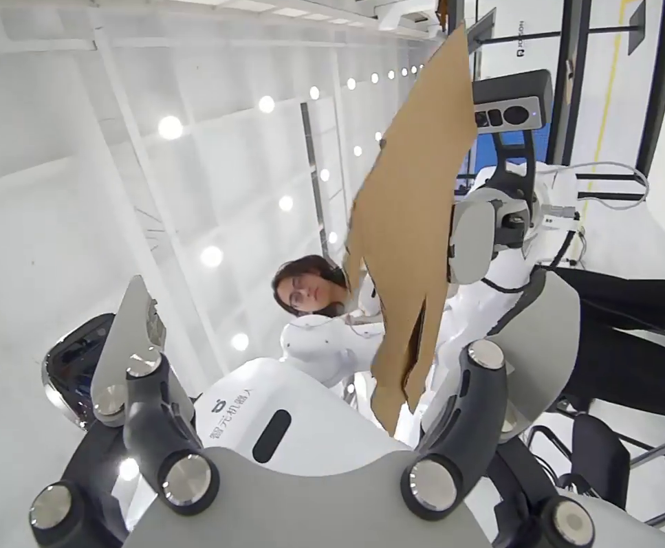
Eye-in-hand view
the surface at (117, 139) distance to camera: 2.9 metres
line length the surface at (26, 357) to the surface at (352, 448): 3.4 metres
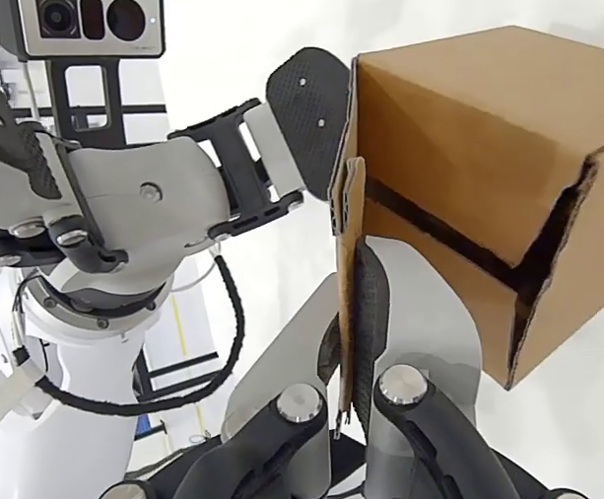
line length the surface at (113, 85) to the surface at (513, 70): 0.2 metres
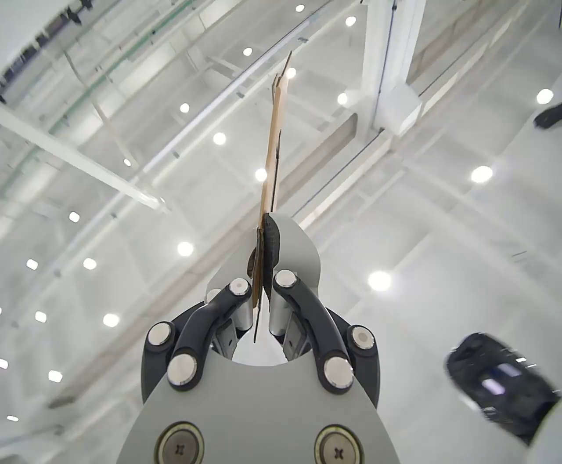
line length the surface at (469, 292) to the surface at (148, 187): 5.6 metres
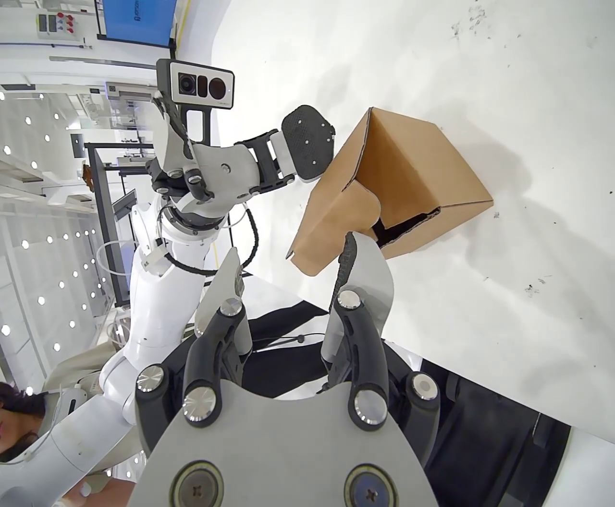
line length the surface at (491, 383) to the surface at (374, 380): 0.2 metres
